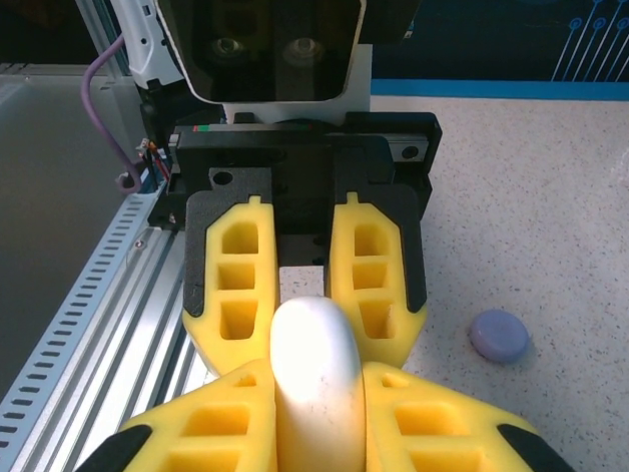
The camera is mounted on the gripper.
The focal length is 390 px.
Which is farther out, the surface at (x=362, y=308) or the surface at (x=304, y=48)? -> The surface at (x=362, y=308)
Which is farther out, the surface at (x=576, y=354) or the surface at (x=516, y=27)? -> The surface at (x=516, y=27)
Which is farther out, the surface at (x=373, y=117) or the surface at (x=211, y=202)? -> The surface at (x=373, y=117)
